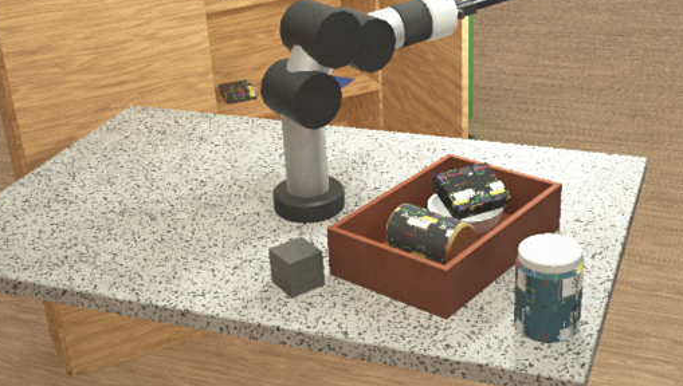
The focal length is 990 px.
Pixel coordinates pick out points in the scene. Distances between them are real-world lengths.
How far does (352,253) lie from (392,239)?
0.073m

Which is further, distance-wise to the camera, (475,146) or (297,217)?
(475,146)

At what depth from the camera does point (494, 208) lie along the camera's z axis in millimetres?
1455

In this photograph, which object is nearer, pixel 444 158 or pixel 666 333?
pixel 444 158

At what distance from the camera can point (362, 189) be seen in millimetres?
1645

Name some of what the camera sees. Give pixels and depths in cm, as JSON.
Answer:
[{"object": "can", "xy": [428, 233], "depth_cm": 136.5}, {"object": "block", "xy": [297, 267], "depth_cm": 134.3}, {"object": "jar", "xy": [548, 288], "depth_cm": 119.1}, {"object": "box", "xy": [470, 190], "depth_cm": 144.0}]

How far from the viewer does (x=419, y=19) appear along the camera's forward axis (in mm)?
1591

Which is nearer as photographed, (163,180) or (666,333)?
(163,180)

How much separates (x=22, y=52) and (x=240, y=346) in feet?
2.889

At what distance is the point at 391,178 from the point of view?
1676 mm

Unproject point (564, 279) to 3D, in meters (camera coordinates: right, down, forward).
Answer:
(0.266, 0.103, 1.185)

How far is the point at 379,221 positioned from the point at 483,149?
0.385 meters

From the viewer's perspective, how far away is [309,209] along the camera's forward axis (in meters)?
1.534

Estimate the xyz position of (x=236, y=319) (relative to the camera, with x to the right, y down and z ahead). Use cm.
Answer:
(-13.9, 16.9, 131.9)

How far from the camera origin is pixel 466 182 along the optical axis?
4.756ft

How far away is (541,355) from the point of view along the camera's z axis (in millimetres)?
1209

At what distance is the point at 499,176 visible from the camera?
151.7cm

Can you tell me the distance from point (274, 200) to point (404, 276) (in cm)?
33.6
